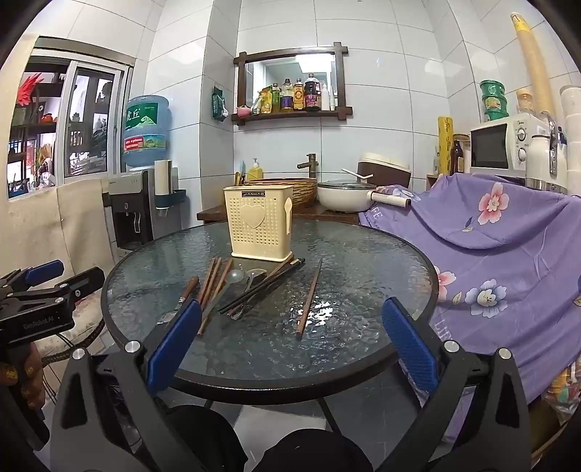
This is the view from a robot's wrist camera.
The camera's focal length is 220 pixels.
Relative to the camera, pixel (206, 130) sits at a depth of 1.071 metres.
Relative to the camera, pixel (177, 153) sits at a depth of 1.069 metres.
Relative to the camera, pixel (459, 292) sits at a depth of 0.504 metres.
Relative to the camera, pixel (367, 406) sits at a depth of 0.685 metres.
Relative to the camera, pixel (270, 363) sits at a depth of 0.204 metres.
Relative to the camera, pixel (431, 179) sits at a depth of 1.163 metres.
